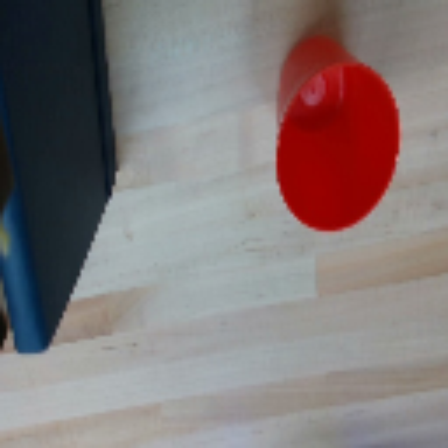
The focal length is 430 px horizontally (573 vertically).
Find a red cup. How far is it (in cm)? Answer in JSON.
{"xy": [341, 145], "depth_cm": 33.7}
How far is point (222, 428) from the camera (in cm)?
46.8
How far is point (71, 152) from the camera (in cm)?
25.8
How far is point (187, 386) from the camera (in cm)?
45.0
